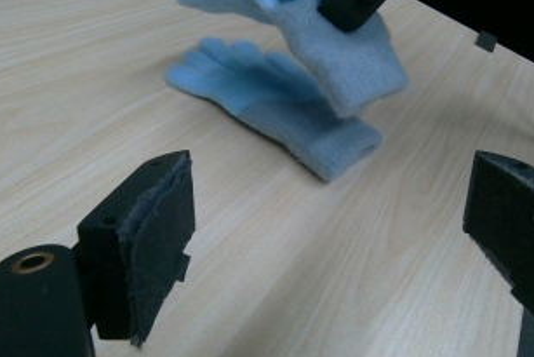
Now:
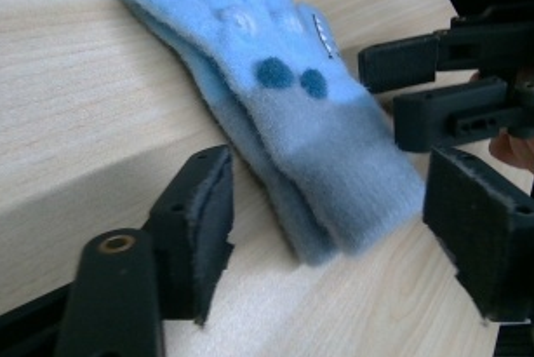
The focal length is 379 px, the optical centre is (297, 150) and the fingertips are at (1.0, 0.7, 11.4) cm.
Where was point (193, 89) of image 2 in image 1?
[226, 115]
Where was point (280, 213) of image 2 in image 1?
[299, 155]
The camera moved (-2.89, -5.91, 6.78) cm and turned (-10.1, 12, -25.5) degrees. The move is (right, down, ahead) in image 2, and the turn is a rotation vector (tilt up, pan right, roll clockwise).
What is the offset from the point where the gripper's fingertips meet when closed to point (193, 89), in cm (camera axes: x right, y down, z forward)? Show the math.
Match in image 1: (226, 115)
Lens distortion: small
With the camera's turn undone = (226, 115) rotated by (10.1, -12, 25.5) degrees = (178, -5)
Parallax in y = -5 − 89 = -94 px
Pixels from centre = -5 − 150 = -155 px
Depth = (focal length × move down − pixels from centre × move ahead) ÷ parallax = (379 × (-5.91) − (-155) × 6.78) ÷ (-94) = (-2239.89 − (-1050.9)) ÷ (-94) = -1188.99 ÷ (-94) = 12.6 cm
Right of the camera = (x − centre x) × depth ÷ focal length = (193 − 297) × 12.6 ÷ 379 = -3.5 cm
Down from the camera = (y − centre y) × depth ÷ focal length = (89 − 150) × 12.6 ÷ 379 = -2.0 cm
Offset = (right, down, depth) − fingertips = (-3.5, -2.0, 12.6) − (1.0, 0.7, 11.4) = (-4.5, -2.7, 1.2) cm
Is that point where the fingertips would close? no
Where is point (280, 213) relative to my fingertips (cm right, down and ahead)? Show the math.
Match in image 1: (299, 155)
Lens distortion: small
With the camera's turn undone = (299, 155) rotated by (10.1, -12, 25.5) degrees = (233, 72)
Parallax in y = 72 − 213 = -141 px
Pixels from centre = 72 − 150 = -78 px
Depth = (focal length × move down − pixels from centre × move ahead) ÷ parallax = (379 × (-5.91) − (-78) × 6.78) ÷ (-141) = (-2239.89 − (-528.84)) ÷ (-141) = -1711.05 ÷ (-141) = 12.1 cm
Right of the camera = (x − centre x) × depth ÷ focal length = (280 − 297) × 12.1 ÷ 379 = -0.5 cm
Down from the camera = (y − centre y) × depth ÷ focal length = (213 − 150) × 12.1 ÷ 379 = 2.0 cm
Offset = (right, down, depth) − fingertips = (-0.5, 2.0, 12.1) − (1.0, 0.7, 11.4) = (-1.5, 1.3, 0.7) cm
Is that point where the fingertips would close? maybe
